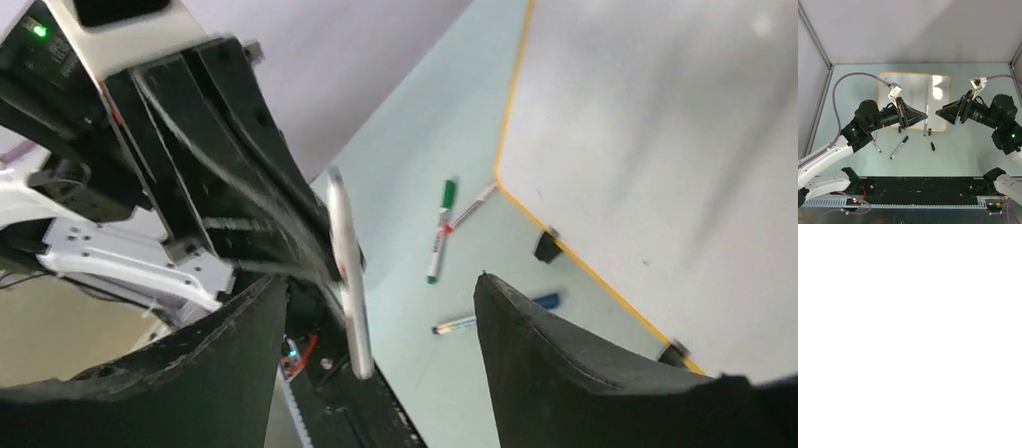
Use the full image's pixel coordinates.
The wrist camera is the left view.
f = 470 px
> How far past the fingertips, in the pointing direction, is the marker located at [347, 252]? No need to be exact.
Approx. 3 cm.
> Relative to the hand, does the marker located at [347, 252] fall on the left or right?
Left, I think.
